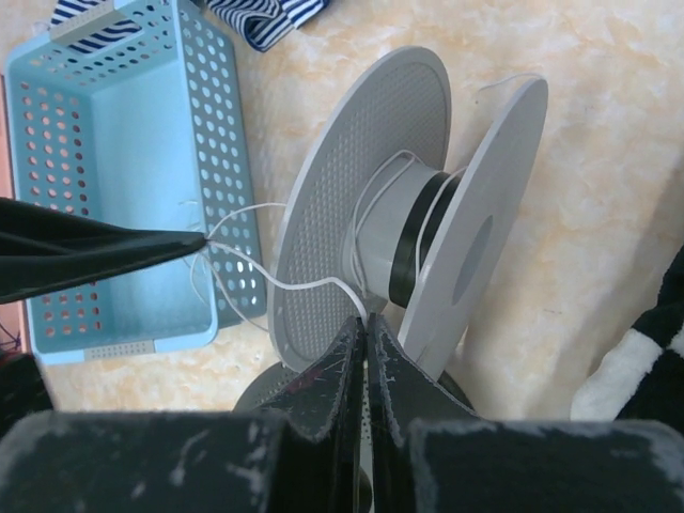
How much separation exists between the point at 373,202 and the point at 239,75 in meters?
0.281

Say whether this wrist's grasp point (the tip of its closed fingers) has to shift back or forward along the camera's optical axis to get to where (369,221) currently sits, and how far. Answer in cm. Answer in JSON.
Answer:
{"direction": "forward", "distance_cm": 9.2}

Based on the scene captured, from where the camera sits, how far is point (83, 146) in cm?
51.5

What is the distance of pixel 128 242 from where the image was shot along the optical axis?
0.157 meters

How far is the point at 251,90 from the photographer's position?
44.5 centimetres

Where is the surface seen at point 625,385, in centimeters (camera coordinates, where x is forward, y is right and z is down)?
(24.3, 15.8, 7.2)

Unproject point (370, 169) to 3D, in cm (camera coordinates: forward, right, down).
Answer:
(24.0, 1.5, -4.5)

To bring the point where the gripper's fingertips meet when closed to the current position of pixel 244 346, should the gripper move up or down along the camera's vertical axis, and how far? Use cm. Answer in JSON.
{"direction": "down", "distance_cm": 6.3}

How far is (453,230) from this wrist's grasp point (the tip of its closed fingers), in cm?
5.2

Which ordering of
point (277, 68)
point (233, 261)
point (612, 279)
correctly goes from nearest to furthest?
point (612, 279), point (233, 261), point (277, 68)

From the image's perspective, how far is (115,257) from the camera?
0.148m

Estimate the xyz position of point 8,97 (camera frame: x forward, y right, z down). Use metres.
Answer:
(0.459, -0.313, -0.150)

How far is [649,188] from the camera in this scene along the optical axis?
30.4 centimetres

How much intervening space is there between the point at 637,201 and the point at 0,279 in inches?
13.76

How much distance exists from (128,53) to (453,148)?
1.090 feet

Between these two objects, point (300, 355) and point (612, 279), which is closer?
point (300, 355)

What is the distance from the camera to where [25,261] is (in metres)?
0.136

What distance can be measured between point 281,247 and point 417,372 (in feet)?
0.367

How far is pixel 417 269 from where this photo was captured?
23.0cm

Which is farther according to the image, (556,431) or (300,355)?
(300,355)

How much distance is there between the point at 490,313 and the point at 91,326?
39.3cm

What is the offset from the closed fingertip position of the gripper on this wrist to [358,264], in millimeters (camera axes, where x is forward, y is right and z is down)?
(101, 1, -17)

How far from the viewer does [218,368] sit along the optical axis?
45.5 centimetres

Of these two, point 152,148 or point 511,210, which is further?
point 152,148

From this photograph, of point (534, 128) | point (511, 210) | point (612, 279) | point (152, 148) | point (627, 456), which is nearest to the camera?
point (627, 456)

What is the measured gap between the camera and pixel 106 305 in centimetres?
50.3

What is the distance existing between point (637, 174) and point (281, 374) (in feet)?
0.962
